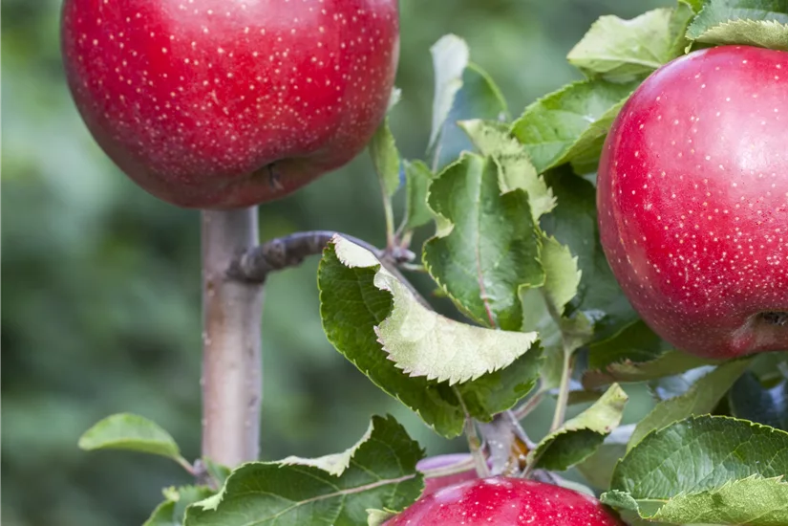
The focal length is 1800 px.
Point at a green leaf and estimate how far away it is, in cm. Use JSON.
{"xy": [369, 356], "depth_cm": 44.9}
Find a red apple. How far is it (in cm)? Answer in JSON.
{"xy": [757, 200], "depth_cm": 41.8}
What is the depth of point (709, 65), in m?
0.44
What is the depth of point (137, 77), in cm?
49.6
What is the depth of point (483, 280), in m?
0.47
